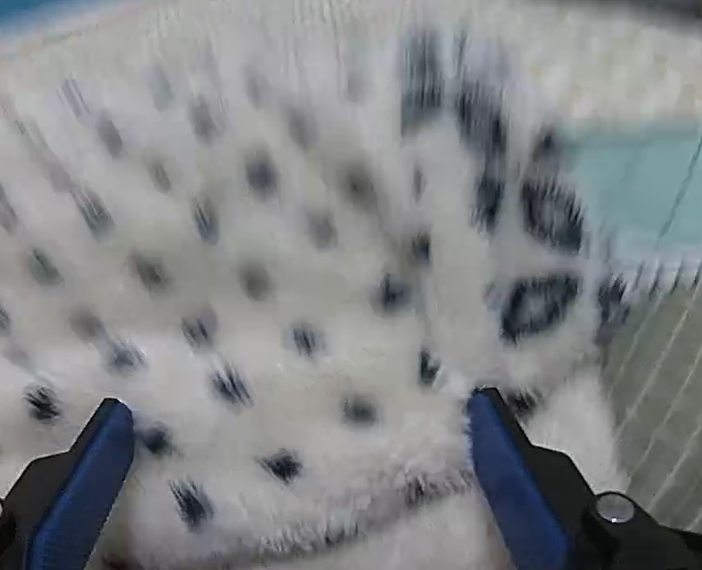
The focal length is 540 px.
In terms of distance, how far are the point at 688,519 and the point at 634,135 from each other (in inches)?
7.63

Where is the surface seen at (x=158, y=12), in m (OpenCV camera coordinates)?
(-0.171, -0.250, 0.420)

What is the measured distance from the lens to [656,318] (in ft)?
0.58

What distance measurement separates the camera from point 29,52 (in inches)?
16.81

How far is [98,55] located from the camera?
1.263ft

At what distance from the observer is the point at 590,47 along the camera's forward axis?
312 mm

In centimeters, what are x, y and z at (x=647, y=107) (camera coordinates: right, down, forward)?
(17.4, -10.0, 26.3)

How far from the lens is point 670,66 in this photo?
28.9 cm

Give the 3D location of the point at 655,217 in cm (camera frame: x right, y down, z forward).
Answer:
(13.6, -2.8, 20.8)

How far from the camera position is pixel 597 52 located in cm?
30.6

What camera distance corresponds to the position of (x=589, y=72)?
29.3cm

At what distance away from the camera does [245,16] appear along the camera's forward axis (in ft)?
1.27

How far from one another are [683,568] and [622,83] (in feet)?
0.98

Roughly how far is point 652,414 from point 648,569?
0.11m

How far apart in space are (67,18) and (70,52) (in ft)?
0.38

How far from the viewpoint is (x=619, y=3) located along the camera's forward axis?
13.17 inches
